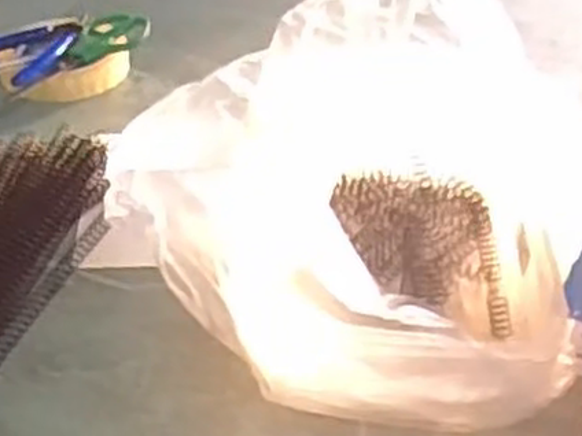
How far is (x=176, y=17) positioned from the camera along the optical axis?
929 mm

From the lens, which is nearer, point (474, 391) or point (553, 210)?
point (474, 391)

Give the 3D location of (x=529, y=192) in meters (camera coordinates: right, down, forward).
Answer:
(0.161, -0.017, 0.693)

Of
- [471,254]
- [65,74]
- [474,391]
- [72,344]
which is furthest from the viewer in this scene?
[65,74]

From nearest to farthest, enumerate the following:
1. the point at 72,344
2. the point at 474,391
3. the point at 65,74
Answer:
1. the point at 474,391
2. the point at 72,344
3. the point at 65,74

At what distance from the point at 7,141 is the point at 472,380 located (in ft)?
1.250

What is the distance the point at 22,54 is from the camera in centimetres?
83.5

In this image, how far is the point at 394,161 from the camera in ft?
2.289

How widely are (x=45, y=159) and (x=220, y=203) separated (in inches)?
7.82

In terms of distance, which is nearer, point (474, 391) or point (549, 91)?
point (474, 391)

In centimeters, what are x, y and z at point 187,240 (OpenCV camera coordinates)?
(-6.0, 1.3, 57.4)

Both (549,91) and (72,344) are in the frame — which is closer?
(72,344)

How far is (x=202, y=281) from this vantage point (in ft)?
1.865

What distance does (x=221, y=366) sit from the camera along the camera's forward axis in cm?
57.8

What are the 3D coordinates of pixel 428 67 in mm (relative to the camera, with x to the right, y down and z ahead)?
(93, -102, 691)

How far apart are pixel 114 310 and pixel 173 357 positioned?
0.185 feet

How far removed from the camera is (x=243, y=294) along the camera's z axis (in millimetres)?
535

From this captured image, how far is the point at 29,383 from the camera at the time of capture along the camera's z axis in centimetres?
55.8

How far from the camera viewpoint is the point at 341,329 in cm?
52.3

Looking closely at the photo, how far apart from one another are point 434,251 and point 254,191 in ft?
0.471

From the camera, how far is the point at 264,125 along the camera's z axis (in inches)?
24.83

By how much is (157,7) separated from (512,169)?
1.343 feet

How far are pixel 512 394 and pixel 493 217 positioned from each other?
20.5 cm
